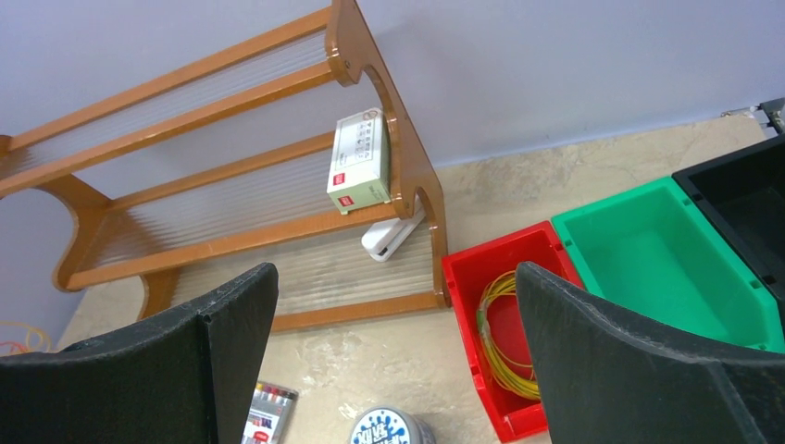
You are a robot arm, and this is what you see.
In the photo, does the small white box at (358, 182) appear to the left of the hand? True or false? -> True
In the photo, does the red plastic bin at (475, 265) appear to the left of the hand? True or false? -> False
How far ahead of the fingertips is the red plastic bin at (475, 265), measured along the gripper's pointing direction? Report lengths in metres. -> 0.158 metres or so.
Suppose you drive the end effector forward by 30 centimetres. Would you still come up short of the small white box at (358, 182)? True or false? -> False
